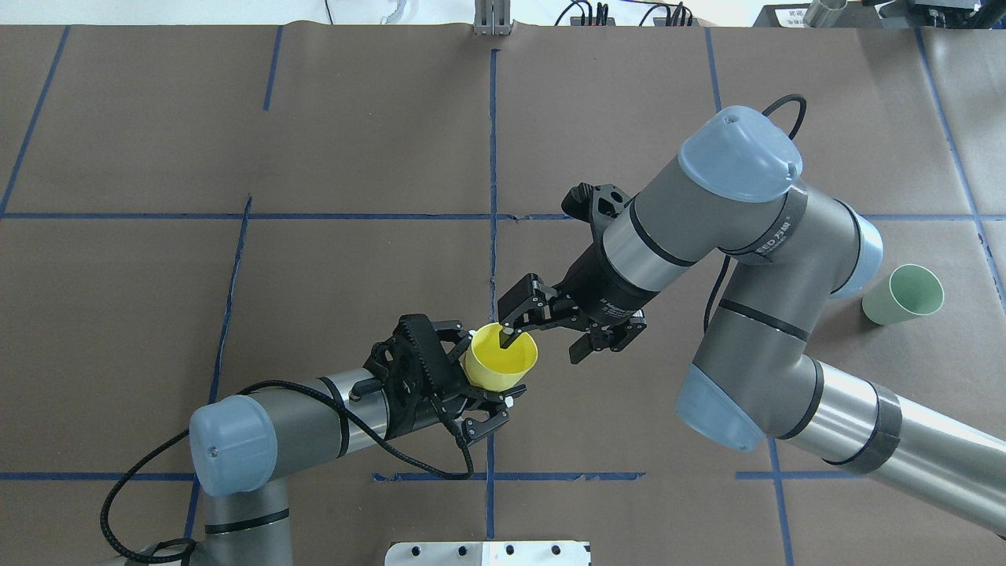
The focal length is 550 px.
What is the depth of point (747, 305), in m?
0.44
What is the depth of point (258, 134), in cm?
94.7
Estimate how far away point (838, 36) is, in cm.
103.2
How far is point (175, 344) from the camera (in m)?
0.82
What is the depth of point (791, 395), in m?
0.44
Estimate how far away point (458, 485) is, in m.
0.75
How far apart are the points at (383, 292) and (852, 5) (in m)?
1.08
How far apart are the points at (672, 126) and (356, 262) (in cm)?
59.0
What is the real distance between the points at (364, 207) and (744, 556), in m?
0.75
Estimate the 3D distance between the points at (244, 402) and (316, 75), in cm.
72.9
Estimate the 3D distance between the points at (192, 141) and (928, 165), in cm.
125.8
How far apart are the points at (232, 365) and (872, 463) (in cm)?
78.5
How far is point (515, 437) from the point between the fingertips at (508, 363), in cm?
17.6
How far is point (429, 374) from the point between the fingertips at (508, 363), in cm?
18.6
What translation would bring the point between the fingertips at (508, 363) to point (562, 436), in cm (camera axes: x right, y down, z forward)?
7.7, 12.2, 12.9
